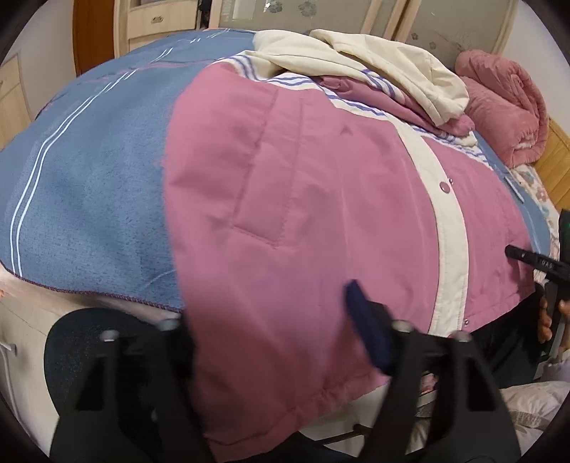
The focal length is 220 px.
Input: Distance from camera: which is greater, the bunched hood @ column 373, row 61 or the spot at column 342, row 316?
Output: bunched hood @ column 373, row 61
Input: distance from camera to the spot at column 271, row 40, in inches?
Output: 10.3
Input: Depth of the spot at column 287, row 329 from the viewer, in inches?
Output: 3.6
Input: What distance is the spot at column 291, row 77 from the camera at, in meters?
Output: 0.214
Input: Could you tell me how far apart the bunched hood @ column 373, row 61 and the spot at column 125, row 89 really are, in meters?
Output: 0.344
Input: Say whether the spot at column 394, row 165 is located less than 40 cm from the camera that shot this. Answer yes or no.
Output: yes
